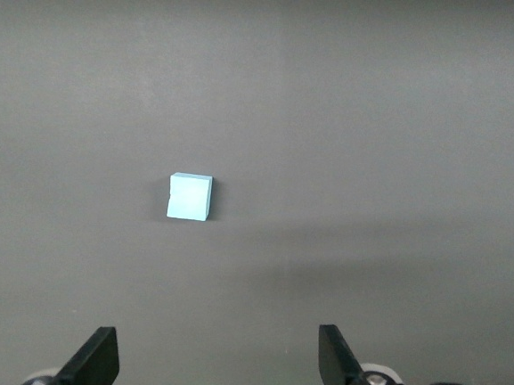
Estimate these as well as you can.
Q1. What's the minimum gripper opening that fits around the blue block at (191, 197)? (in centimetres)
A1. My estimate is 6.0 cm.

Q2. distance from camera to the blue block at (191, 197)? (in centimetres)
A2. I'd estimate 51.2 cm.

